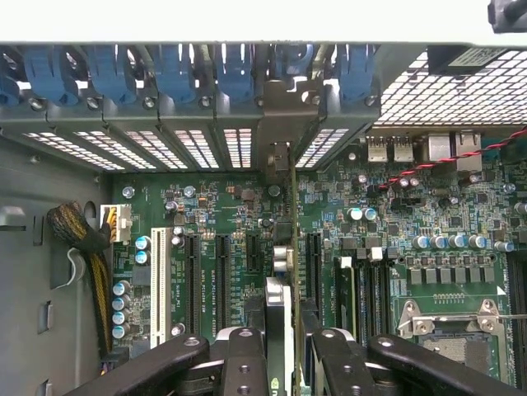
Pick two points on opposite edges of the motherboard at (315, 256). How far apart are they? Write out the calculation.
Real size ≈ 27.0 cm
Endpoints: (130, 243), (509, 270)
Size in the image = √((509 − 130)² + (270 − 243)²) = 380 px
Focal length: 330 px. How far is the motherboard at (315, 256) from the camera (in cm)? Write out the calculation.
Distance = focal length × real size ÷ size in the image = 330 × 27.0 ÷ 380 = 23.4 cm
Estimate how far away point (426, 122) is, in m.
0.20
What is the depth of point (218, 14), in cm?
7.9
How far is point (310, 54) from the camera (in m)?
0.11
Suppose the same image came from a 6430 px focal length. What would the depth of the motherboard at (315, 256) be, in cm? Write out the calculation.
Distance = focal length × real size ÷ size in the image = 6430 × 27.0 ÷ 380 = 456.9 cm
